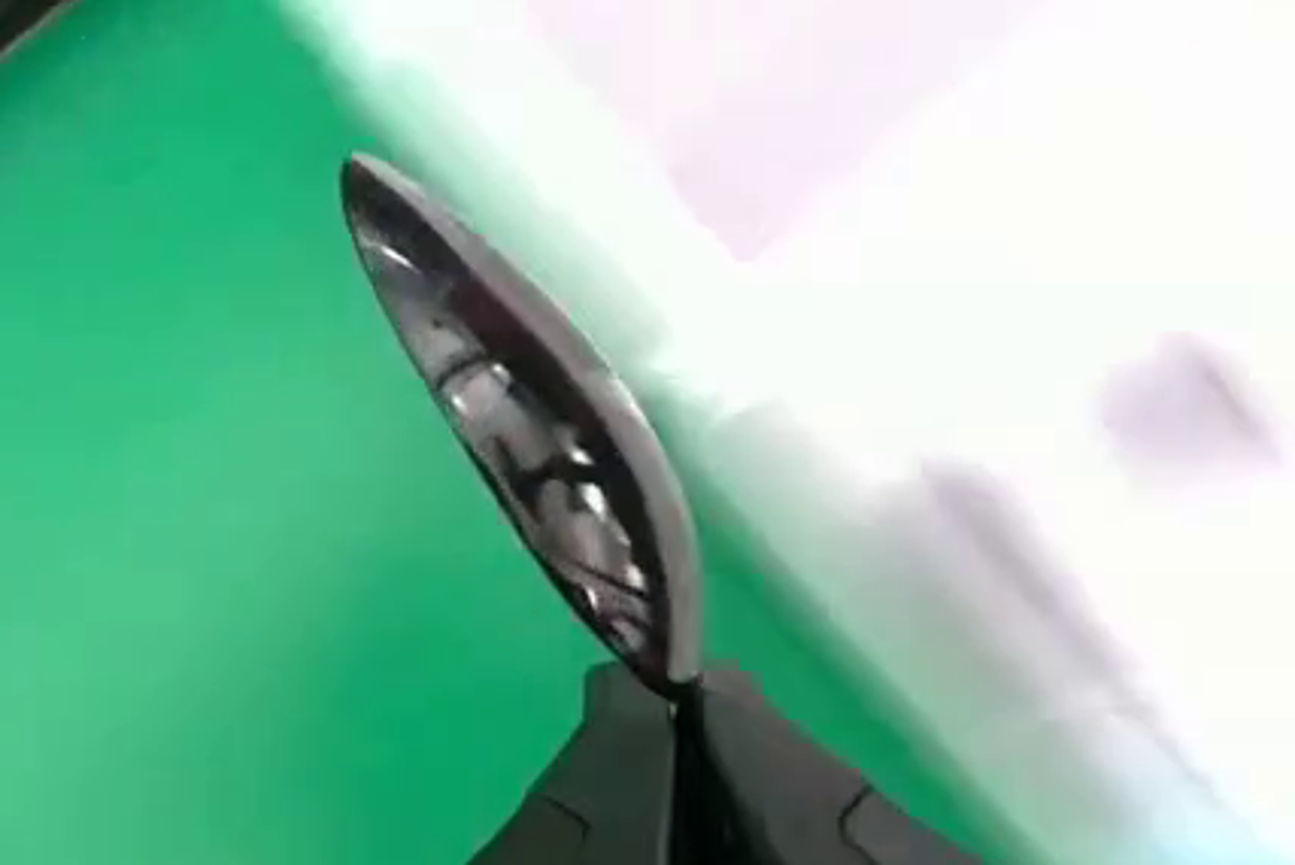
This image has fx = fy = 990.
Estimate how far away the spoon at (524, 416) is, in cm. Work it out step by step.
Real span ≈ 1.5 cm
Opposite edges: (469, 451), (605, 366)
Span in pixels = √((605 - 469)² + (451 - 366)²) = 160 px
Depth = focal length · real span / span in pixels = 990 · 1.5 / 160 = 9.3 cm
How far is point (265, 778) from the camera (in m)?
0.201
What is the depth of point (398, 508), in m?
0.209
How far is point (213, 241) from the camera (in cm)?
20.7
